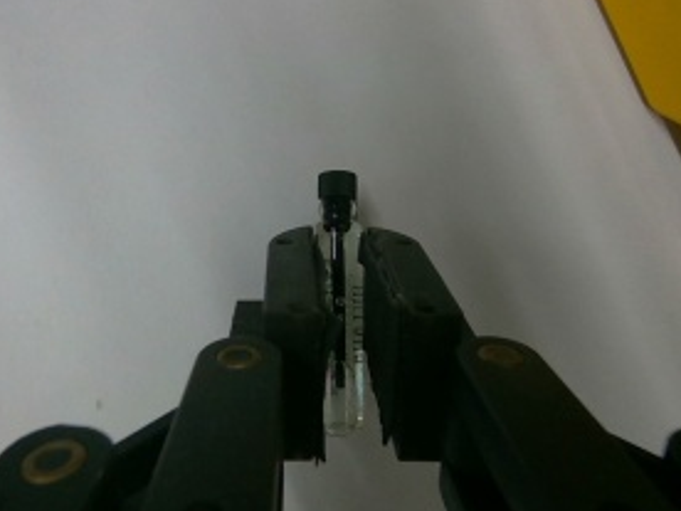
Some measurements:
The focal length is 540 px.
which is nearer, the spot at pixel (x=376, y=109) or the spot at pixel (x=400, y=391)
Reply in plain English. From the camera's viewpoint, the closer of the spot at pixel (x=376, y=109) and the spot at pixel (x=400, y=391) is the spot at pixel (x=400, y=391).
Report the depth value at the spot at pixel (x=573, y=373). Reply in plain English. From the viewpoint of this photo, the spot at pixel (x=573, y=373) is 13.0 cm away.
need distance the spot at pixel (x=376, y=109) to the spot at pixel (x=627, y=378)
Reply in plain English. The straight-line distance between the spot at pixel (x=376, y=109) and the spot at pixel (x=627, y=378) is 8.6 cm.
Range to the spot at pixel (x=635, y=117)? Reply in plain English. The camera sees the spot at pixel (x=635, y=117) at a depth of 13.8 cm.
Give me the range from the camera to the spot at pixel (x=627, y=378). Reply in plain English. The spot at pixel (x=627, y=378) lies at roughly 13.2 cm from the camera.
